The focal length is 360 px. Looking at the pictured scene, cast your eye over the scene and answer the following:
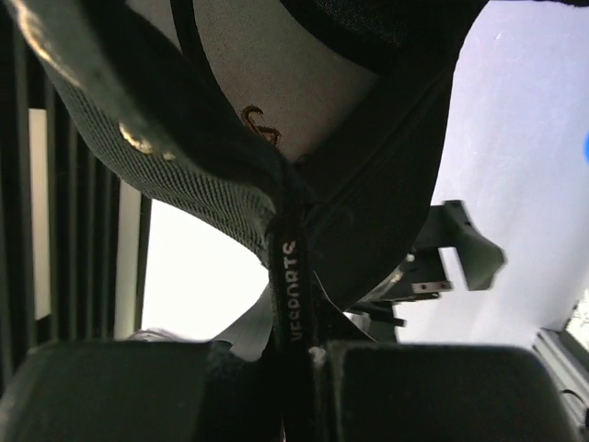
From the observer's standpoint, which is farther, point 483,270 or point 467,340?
point 467,340

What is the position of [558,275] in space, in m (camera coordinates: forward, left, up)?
(0.741, -0.542, -0.105)

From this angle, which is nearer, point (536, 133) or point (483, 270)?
point (483, 270)

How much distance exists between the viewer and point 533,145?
681 millimetres

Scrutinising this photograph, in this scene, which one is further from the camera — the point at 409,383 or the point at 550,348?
the point at 550,348

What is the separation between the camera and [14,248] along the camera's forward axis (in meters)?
1.958

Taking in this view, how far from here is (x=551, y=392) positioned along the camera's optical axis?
32 millimetres

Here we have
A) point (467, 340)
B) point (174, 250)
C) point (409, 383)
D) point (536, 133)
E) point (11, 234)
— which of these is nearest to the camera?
point (409, 383)

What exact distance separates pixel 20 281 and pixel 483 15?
7.880 ft

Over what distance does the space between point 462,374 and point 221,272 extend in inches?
34.97

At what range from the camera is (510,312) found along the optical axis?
2.571 ft

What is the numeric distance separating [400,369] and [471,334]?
35.56 inches

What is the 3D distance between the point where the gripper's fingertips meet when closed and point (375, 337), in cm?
34.3

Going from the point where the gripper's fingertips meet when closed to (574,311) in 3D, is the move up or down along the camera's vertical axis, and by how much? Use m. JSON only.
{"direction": "down", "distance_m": 0.150}

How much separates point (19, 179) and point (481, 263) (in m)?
2.344

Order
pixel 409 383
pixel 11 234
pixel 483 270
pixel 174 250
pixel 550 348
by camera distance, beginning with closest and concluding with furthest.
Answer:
1. pixel 409 383
2. pixel 483 270
3. pixel 550 348
4. pixel 174 250
5. pixel 11 234

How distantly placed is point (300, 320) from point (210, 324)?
923 mm

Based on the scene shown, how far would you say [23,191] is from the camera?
194.9cm

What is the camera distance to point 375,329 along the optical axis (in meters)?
0.452

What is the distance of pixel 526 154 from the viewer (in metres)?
0.687

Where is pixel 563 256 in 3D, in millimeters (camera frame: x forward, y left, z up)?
(728, -544, -64)

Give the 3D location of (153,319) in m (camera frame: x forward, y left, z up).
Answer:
(0.974, 0.392, -0.255)

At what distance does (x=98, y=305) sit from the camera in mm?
2308

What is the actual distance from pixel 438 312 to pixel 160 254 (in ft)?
2.248

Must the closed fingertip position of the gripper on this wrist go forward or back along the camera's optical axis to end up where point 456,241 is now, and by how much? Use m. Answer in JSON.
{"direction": "forward", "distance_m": 0.218}

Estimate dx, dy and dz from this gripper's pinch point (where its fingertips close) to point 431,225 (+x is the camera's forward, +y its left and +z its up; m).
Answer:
(0.244, -0.147, 0.019)

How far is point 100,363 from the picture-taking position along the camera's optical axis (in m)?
0.033
